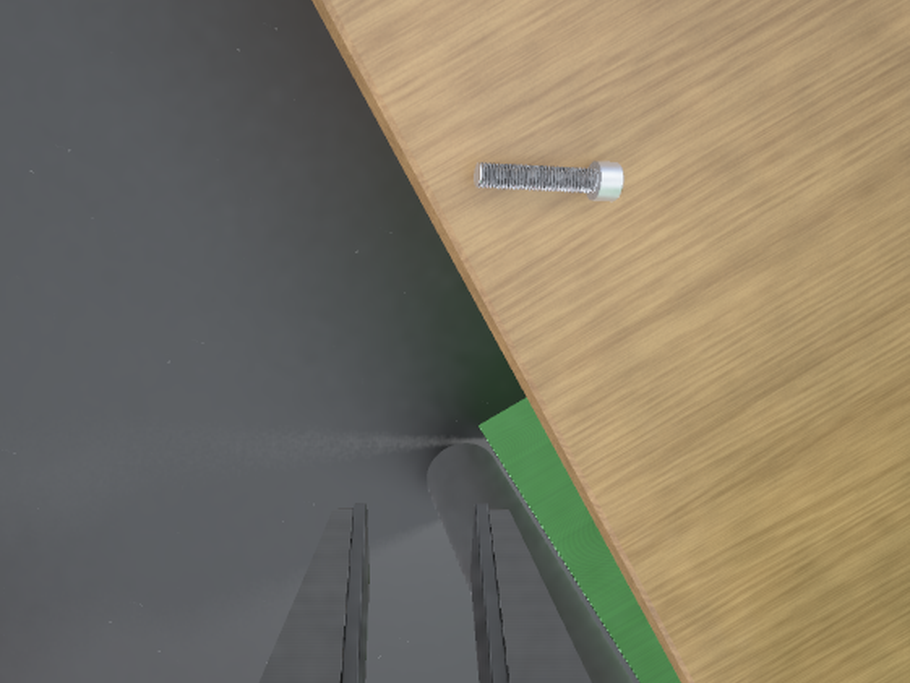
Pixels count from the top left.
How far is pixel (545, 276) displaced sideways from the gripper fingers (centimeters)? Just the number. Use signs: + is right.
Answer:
4.5
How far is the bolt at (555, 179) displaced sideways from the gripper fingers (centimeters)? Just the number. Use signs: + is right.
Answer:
4.4
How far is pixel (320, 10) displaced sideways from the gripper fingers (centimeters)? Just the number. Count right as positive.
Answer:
-2.9
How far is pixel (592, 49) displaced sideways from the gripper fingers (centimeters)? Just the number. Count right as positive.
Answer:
5.5
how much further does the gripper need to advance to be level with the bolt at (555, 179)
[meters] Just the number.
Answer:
0.139
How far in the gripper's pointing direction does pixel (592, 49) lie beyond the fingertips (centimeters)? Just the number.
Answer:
16.2
